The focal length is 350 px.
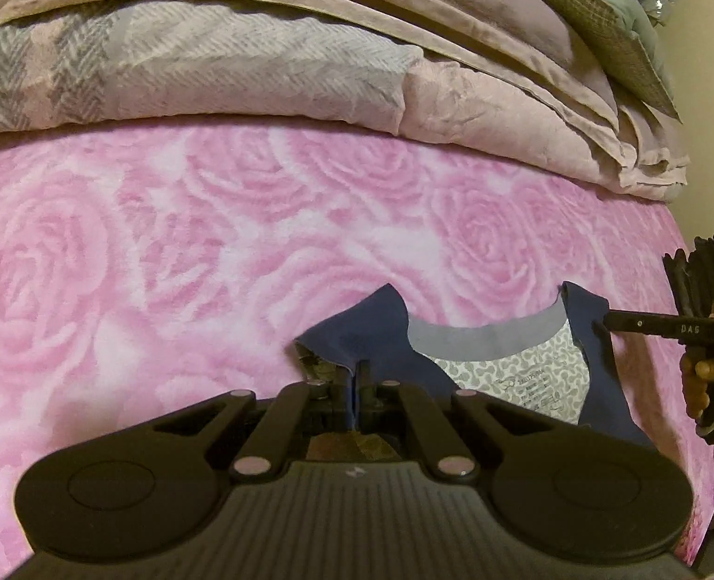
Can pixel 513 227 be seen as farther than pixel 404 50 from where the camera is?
Yes

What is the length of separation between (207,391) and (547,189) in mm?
395

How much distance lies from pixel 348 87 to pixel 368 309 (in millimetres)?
146

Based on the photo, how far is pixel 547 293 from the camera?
267 mm

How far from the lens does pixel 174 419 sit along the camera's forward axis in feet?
0.241

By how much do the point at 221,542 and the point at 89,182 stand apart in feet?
0.655

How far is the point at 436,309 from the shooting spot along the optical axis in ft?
0.684

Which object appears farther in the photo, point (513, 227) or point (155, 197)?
point (513, 227)

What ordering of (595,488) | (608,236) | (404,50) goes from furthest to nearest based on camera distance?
(608,236) → (404,50) → (595,488)

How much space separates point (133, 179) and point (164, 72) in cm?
6.5

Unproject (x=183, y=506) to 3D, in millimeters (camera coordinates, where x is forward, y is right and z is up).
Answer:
(46, -30, -38)

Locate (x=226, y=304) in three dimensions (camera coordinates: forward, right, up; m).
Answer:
(0.159, -0.063, -0.007)

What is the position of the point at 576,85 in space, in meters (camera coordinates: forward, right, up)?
(0.269, 0.240, 0.222)

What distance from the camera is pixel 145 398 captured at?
0.412 feet

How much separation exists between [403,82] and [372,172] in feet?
0.231

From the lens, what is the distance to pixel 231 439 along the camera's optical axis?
0.239 feet

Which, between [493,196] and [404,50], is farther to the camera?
[493,196]

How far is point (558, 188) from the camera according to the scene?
36.7 cm

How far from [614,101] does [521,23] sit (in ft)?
0.716

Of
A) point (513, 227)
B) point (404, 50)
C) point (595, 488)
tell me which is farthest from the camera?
point (513, 227)

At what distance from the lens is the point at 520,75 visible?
0.248 m

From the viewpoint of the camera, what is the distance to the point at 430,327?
202 millimetres

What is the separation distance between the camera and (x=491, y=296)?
0.770 feet
